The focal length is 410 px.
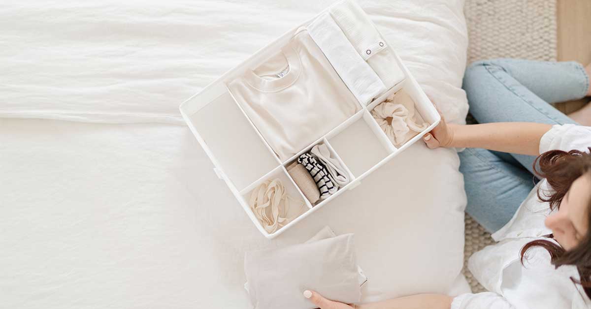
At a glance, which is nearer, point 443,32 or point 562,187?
point 562,187

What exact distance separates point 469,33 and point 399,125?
0.66m

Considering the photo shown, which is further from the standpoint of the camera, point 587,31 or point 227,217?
point 587,31

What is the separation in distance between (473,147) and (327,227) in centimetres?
41

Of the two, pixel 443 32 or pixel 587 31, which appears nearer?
pixel 443 32

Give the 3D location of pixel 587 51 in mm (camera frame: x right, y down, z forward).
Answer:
(982, -345, 1384)

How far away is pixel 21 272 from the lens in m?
0.91

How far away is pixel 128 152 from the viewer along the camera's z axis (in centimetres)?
95

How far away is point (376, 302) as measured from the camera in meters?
0.94

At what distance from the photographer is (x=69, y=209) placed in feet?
3.05

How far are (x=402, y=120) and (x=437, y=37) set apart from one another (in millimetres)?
264

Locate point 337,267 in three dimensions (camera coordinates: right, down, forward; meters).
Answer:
(0.09, 0.25, 0.90)

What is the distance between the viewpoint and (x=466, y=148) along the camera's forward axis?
1.11 m

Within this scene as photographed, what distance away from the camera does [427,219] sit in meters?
0.98

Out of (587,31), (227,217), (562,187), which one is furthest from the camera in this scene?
(587,31)

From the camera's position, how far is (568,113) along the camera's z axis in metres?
1.34

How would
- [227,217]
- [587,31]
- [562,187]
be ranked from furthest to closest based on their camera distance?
[587,31]
[227,217]
[562,187]

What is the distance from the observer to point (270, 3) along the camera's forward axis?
1018 millimetres

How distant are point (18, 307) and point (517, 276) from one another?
1103 mm

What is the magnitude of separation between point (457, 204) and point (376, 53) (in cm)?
43

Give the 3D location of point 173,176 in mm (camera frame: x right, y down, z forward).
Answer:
(-282, 51, 950)

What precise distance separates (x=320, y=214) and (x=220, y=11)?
544mm

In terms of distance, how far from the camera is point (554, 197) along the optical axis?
0.84m
